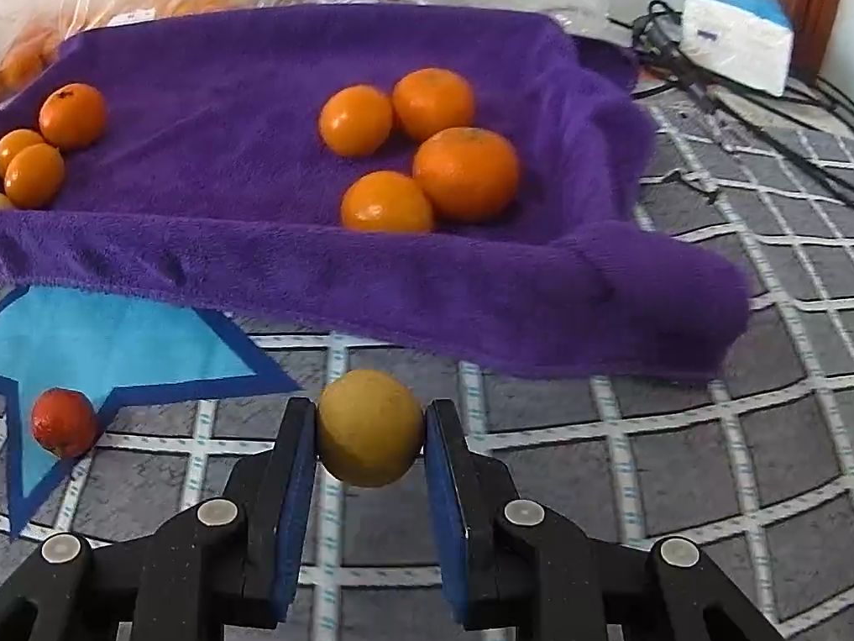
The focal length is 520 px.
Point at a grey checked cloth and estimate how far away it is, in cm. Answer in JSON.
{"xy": [654, 450], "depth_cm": 13.4}
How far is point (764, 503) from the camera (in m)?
0.114
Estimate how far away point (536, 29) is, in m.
0.263
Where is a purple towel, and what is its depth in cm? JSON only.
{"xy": [276, 249], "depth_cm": 15.8}
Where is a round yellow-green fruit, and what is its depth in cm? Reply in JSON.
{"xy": [369, 425], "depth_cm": 10.7}
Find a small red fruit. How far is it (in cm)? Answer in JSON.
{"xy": [64, 422], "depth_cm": 14.1}
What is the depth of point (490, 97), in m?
0.259
